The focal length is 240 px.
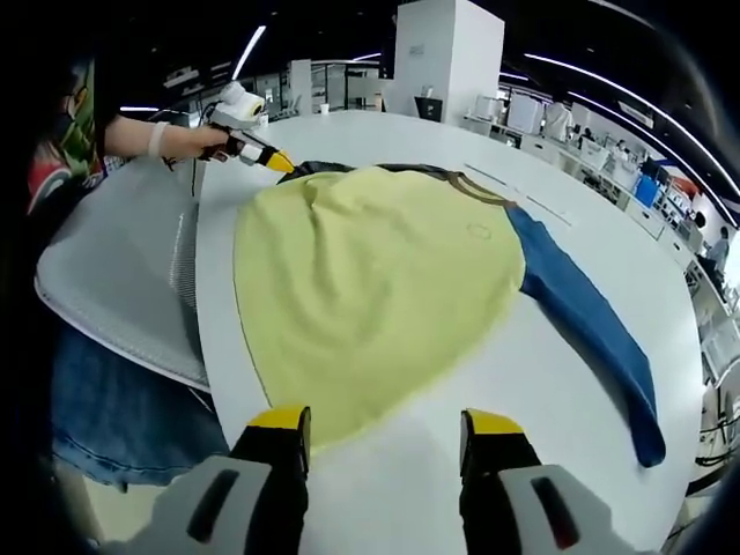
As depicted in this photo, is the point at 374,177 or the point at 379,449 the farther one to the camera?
the point at 374,177

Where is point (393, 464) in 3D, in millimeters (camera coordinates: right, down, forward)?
(6, 99, 121)

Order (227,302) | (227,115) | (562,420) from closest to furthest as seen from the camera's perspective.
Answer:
(562,420)
(227,302)
(227,115)

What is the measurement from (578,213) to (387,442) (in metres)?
0.597

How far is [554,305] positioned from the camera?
0.684 ft

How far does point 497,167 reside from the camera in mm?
536

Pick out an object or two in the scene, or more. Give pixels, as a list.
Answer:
- white wristband (158, 138)

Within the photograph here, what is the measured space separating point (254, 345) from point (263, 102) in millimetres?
380

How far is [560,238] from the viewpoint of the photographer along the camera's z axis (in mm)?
309

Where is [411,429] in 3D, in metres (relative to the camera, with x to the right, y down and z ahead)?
(0.018, 0.082, 0.136)

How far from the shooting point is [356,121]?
95.0cm

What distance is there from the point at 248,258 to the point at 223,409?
6.69 inches

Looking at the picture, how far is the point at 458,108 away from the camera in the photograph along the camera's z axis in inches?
82.95

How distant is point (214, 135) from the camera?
253mm

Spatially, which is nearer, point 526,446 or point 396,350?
point 526,446

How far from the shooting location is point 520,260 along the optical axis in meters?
0.247

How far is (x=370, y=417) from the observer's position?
0.462 feet

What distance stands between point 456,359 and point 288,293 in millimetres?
153
